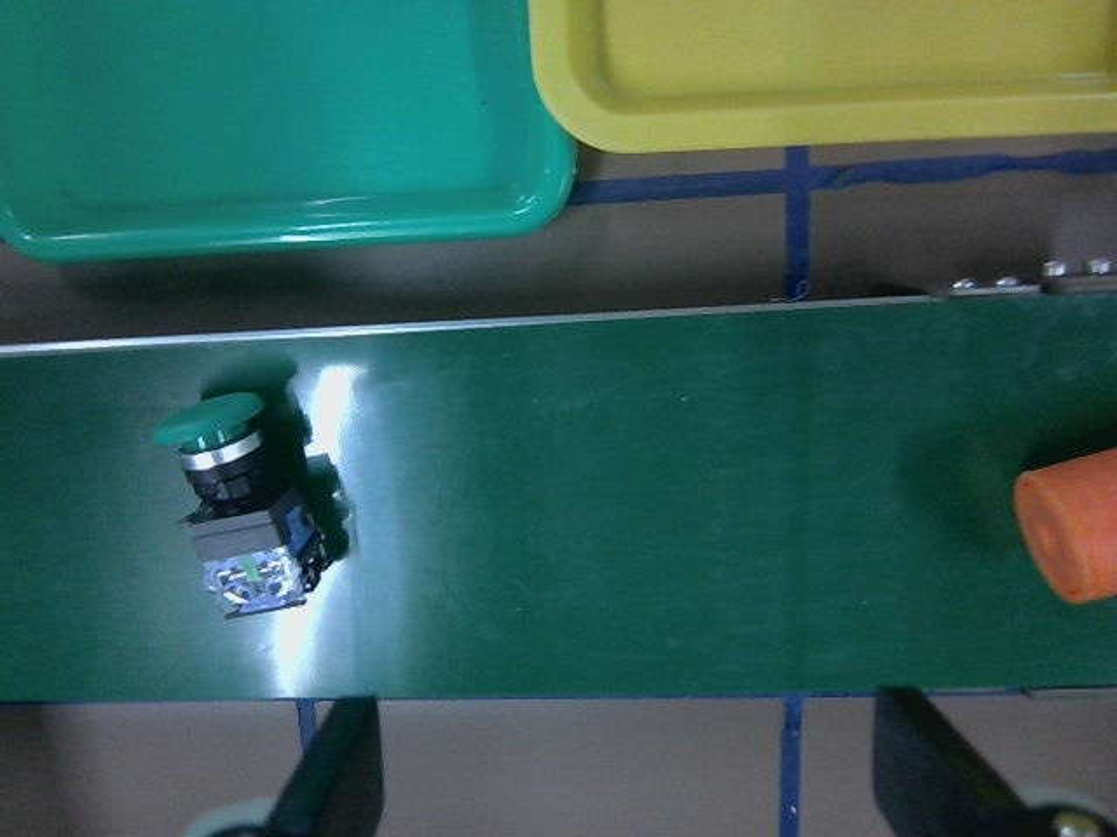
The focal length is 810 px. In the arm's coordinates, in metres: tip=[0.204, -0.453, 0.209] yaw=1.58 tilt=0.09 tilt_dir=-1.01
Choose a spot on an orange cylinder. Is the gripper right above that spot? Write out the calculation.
Orange cylinder: at (1069, 497)
Where the gripper would land: (624, 509)
Gap right in the image ≈ 0.136 m
Gap up in the image ≈ 0.016 m
Image right, in the arm's axes = (cos(yaw), sin(yaw)) = (cos(1.58), sin(1.58)) = (-0.009, 1.000)
Image up, in the arm's axes = (-sin(yaw), cos(yaw)) = (-1.000, -0.009)
Move = gap right × image right + gap up × image up = 0.136 × (-0.009, 1.000) + 0.016 × (-1.000, -0.009) = (-0.017, 0.136) m
Goal = tip + move = (0.204, -0.453) + (-0.017, 0.136) = (0.187, -0.317) m
Length of the move = √((-0.017)² + 0.136²) = 0.137 m
Lined up (within 0.02 m)? 0.137 ≥ 0.02, so no
